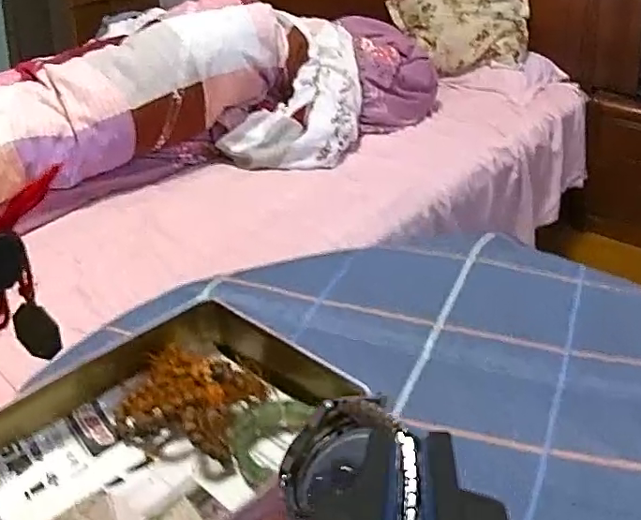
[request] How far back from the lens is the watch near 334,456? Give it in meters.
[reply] That's 0.133m.
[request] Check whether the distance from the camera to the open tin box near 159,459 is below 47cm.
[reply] yep
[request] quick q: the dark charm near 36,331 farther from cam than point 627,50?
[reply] nope
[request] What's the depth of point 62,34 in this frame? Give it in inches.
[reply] About 107.3in.
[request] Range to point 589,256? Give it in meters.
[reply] It's roughly 1.596m from the lens.
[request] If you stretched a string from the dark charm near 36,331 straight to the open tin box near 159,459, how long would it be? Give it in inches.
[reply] Straight line: 6.0in.
